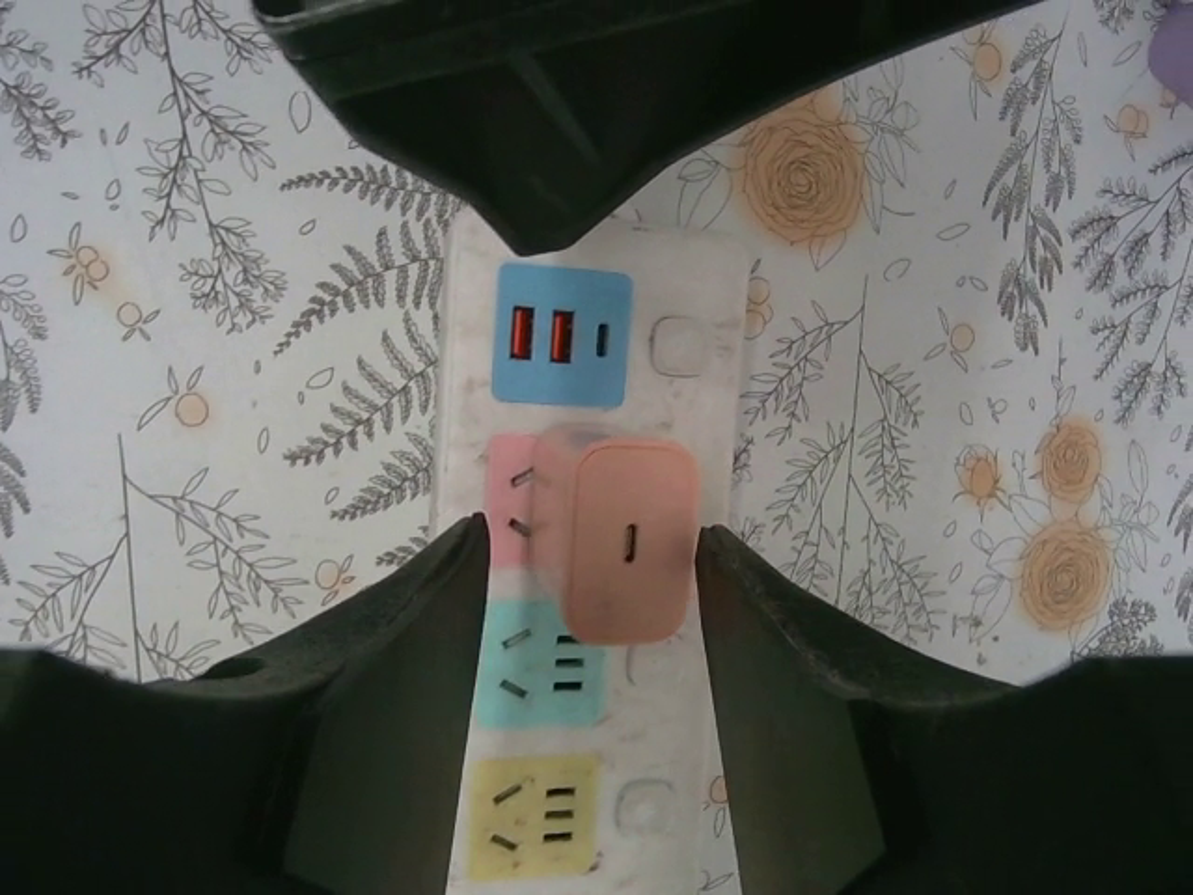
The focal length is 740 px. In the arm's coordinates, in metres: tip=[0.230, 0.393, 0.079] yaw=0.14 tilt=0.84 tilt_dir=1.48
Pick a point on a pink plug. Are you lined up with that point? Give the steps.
Pink plug: pixel (634, 541)
Spot straight below the gripper: (591, 538)
Offset right in the image ≈ 0.008 m
Offset up in the image ≈ 0.000 m
Image right, in the arm's axes = (cos(yaw), sin(yaw)) = (cos(0.14), sin(0.14)) = (0.990, 0.140)
Image up, in the arm's axes = (-sin(yaw), cos(yaw)) = (-0.140, 0.990)
Move = offset right * image right + offset up * image up = 0.008 * (0.990, 0.140) + 0.000 * (-0.140, 0.990) = (0.008, 0.001) m
Goal = tip + move = (0.230, 0.393) + (0.008, 0.001) = (0.238, 0.394) m
Distance to move = sqrt(0.008^2 + 0.001^2) = 0.008 m
Lined up (within 0.02 m)? 0.008 < 0.02, so yes
